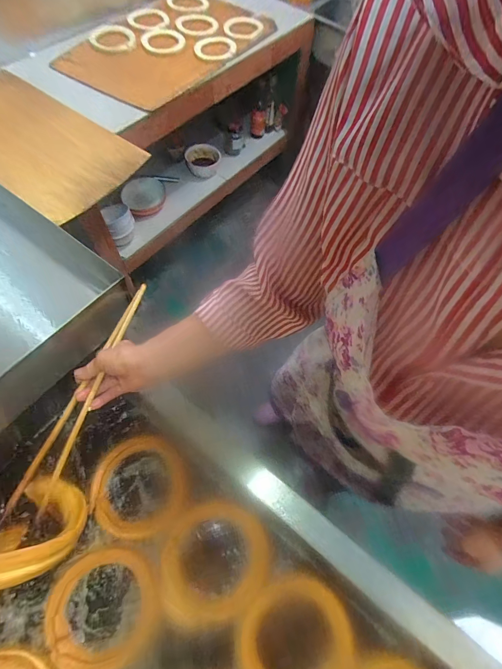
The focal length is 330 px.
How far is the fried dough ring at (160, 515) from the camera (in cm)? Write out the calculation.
Edge pixels: (140, 435), (139, 541)
Real span ≈ 17.1 cm
Span in the image = sqrt((140 - 139)^2 + (541 - 435)^2) = 106 px
Depth = focal length * real span / span in the image = 330 * 17.1 / 106 = 53.2 cm
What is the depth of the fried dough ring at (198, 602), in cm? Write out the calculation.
Edge pixels: (215, 500), (215, 627)
Real span ≈ 19.2 cm
Span in the image = 627 - 500 = 127 px
Depth = focal length * real span / span in the image = 330 * 19.2 / 127 = 49.9 cm
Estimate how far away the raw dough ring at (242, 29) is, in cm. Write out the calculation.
Edge pixels: (223, 26), (263, 30)
Real span ≈ 13.7 cm
Span in the image = sqrt((263 - 223)^2 + (30 - 26)^2) = 40 px
Depth = focal length * real span / span in the image = 330 * 13.7 / 40 = 113.0 cm
